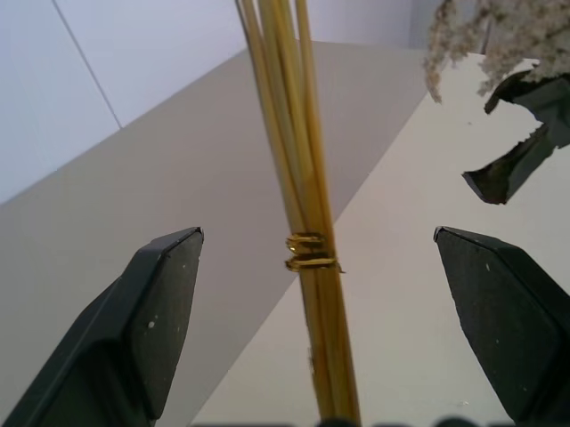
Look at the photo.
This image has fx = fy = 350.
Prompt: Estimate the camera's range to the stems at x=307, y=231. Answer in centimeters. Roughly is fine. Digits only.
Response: 8

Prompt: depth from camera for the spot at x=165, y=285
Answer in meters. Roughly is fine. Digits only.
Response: 0.07

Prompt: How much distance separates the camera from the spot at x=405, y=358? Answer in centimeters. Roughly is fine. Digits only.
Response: 24

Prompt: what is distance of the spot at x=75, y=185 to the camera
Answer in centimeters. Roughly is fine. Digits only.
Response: 46

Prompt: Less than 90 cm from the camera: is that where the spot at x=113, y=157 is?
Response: yes

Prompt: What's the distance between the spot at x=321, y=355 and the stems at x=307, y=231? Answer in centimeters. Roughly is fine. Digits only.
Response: 3

